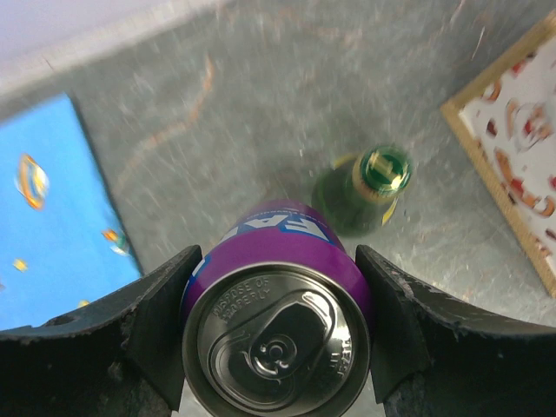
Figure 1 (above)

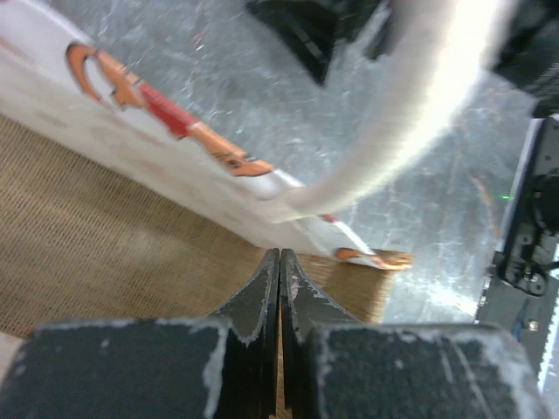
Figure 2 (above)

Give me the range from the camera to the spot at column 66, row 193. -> about 21.1 centimeters
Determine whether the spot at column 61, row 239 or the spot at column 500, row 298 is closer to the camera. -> the spot at column 61, row 239
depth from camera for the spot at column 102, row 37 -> about 22.5 centimeters
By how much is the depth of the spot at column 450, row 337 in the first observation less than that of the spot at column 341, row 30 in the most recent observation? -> 11.0 centimeters
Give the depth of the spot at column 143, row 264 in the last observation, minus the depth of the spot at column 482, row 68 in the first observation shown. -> -12.0 centimeters
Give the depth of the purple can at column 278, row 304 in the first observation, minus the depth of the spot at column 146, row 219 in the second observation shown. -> -13.8 centimeters
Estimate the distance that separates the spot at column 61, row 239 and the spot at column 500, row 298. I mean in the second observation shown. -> about 40.4 centimeters
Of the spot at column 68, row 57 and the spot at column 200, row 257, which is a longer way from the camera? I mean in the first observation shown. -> the spot at column 68, row 57
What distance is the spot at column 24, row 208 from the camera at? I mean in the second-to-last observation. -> about 35.6 centimeters
